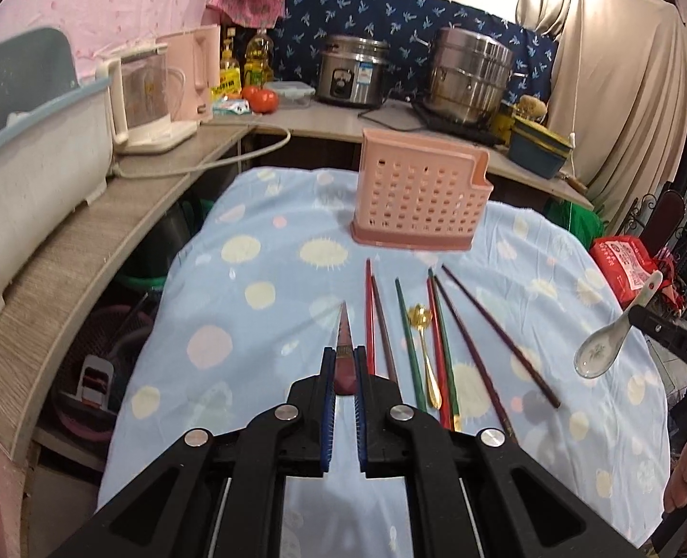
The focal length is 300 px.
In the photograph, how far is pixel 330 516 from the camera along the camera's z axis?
0.167 meters

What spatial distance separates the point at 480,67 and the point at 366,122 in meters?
0.413

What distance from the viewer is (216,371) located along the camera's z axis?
24.2 centimetres

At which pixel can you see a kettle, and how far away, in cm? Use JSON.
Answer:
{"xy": [151, 101], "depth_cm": 39.6}

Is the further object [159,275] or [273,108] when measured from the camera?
[273,108]

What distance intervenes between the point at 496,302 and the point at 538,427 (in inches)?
6.79

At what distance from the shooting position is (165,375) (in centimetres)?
22.8

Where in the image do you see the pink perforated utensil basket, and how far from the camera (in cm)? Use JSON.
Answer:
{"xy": [420, 196], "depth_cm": 35.6}

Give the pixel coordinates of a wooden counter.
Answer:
(80, 235)

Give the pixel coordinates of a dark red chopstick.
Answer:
(344, 331)

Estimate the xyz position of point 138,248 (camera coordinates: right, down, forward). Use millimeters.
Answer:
(-429, -64, 509)

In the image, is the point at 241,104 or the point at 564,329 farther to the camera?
the point at 241,104

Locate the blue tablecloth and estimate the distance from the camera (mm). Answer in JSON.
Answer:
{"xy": [247, 331], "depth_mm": 279}

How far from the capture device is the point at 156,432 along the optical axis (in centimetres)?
18.7

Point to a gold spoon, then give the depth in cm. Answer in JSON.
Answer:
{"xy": [424, 345], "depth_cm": 29.4}

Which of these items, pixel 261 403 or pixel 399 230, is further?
pixel 399 230

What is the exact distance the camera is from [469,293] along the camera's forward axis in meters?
0.350

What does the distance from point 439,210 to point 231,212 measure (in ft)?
0.961

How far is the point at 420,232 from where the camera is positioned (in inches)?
15.43

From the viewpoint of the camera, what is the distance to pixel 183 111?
1.688 feet

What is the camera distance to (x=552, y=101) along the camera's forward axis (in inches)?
32.71

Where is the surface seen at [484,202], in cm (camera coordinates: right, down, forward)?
(19.9, -10.8, 37.4)

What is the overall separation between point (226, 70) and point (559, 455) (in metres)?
1.124
